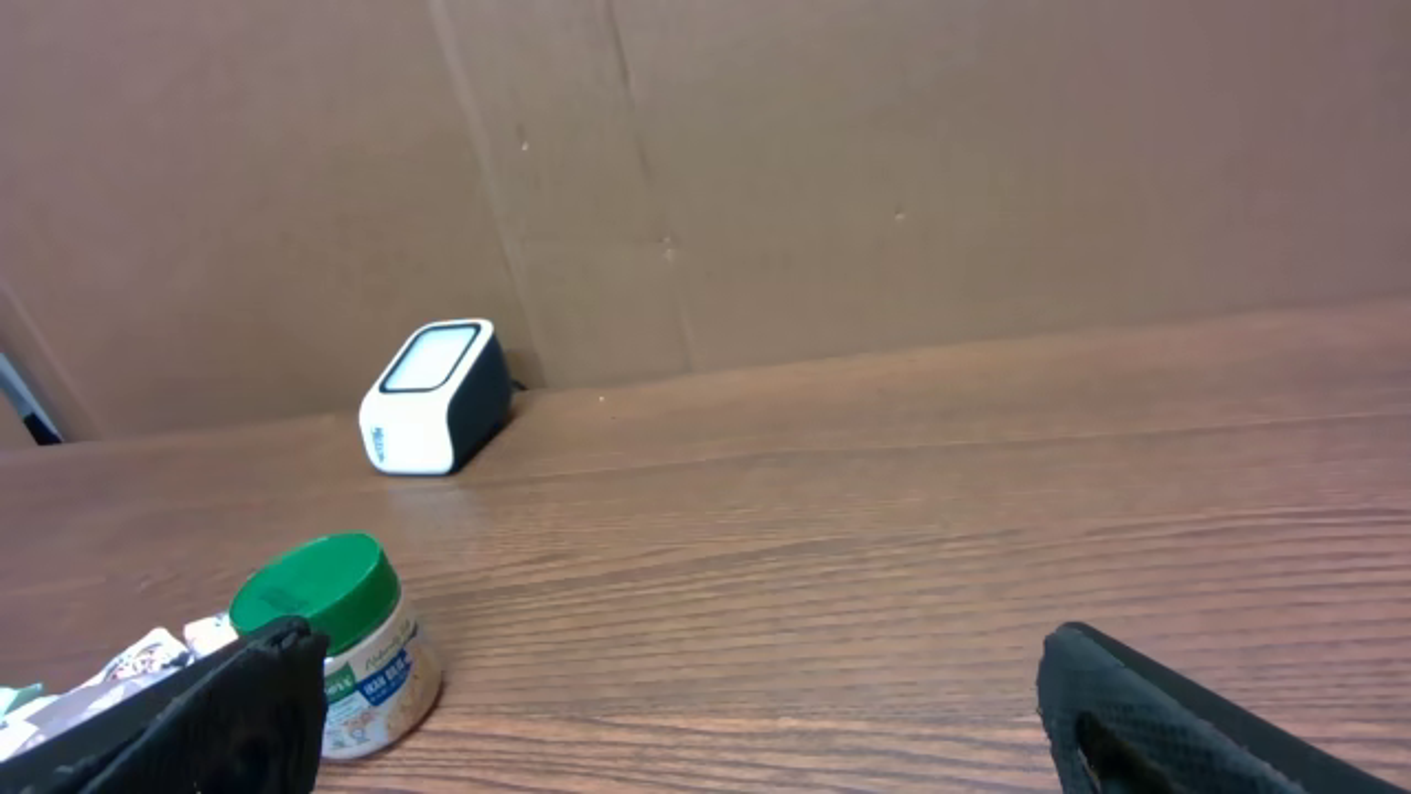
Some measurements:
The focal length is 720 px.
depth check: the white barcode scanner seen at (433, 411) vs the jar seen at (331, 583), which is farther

The white barcode scanner is further away.

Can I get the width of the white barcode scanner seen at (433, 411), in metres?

I'd estimate 0.117 metres.

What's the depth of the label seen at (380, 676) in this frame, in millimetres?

The camera is 318 millimetres from the label seen at (380, 676).

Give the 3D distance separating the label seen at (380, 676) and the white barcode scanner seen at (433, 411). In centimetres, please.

26.7 centimetres

